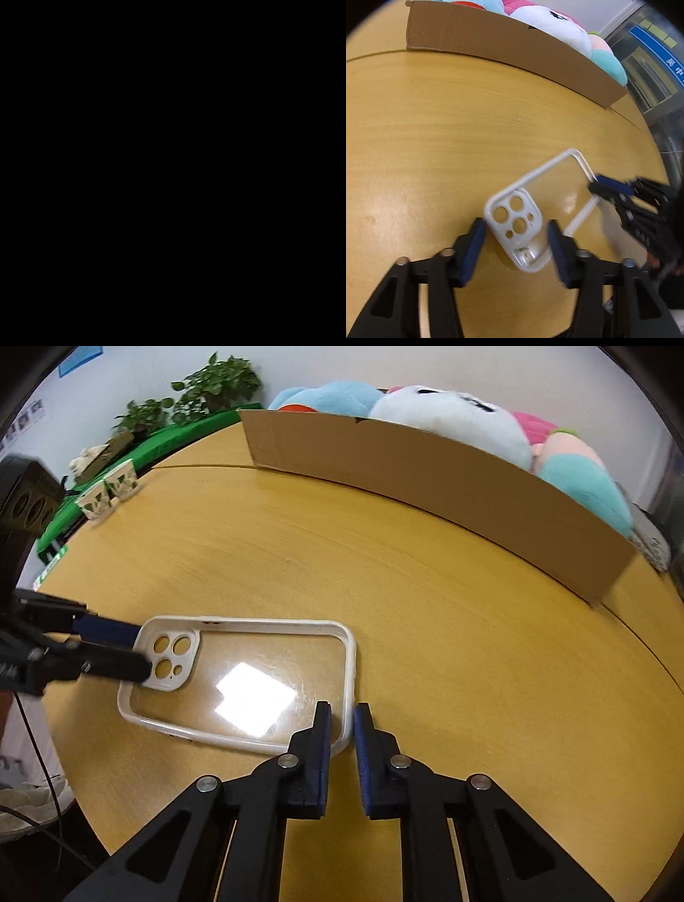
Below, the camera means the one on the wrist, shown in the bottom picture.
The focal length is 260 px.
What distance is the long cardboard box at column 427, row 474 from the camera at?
18.3 cm.

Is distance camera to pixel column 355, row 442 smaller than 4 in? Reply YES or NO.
NO.

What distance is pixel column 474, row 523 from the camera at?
19.5 cm.

